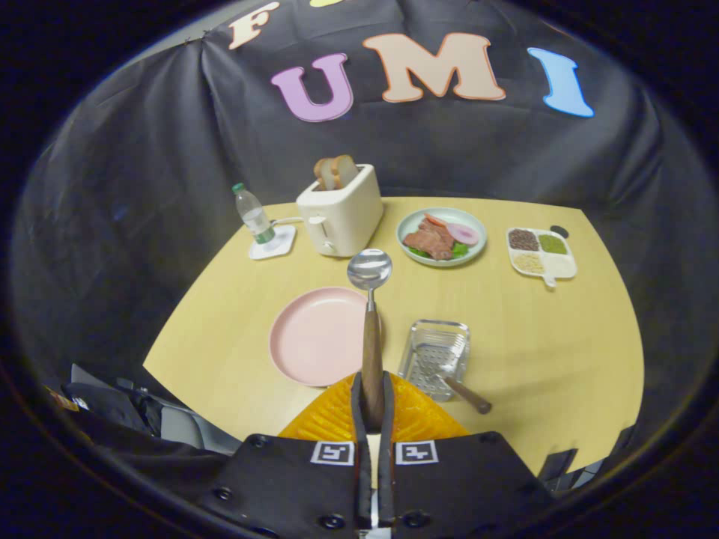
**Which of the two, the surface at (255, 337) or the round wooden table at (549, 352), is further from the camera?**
The surface at (255, 337) is the farther one.

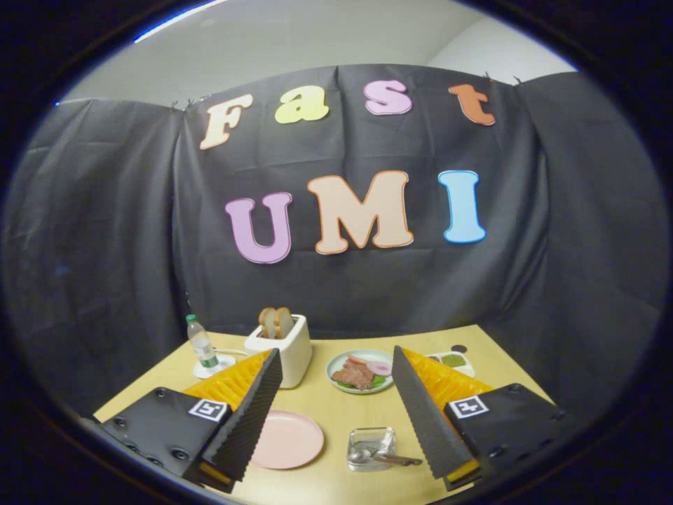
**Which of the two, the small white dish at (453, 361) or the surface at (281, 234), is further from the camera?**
The surface at (281, 234) is the farther one.

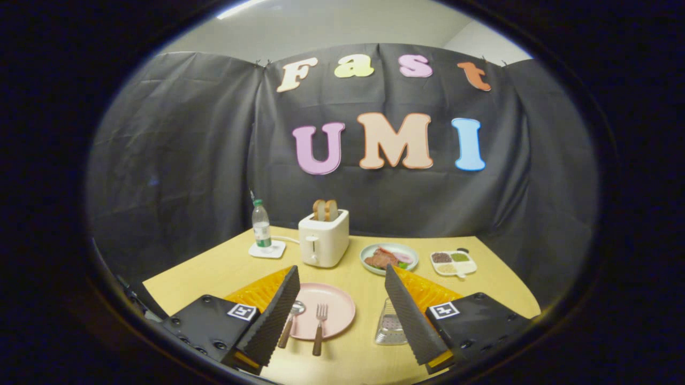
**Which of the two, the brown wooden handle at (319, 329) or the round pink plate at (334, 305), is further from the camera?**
The round pink plate is the farther one.

